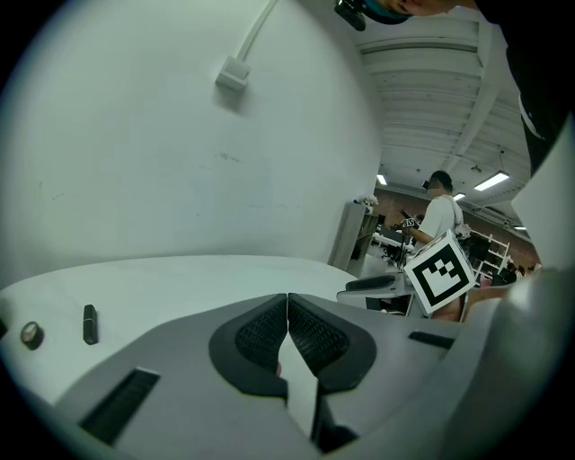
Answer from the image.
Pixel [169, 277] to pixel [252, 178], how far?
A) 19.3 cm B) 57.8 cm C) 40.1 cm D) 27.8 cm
C
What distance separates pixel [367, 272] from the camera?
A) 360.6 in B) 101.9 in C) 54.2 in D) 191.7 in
C
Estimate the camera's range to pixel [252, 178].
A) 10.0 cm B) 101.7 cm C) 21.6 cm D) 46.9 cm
D
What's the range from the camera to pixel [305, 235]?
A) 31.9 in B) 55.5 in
A
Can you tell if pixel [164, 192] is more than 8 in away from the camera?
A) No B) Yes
B
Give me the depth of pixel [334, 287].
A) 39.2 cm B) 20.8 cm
A
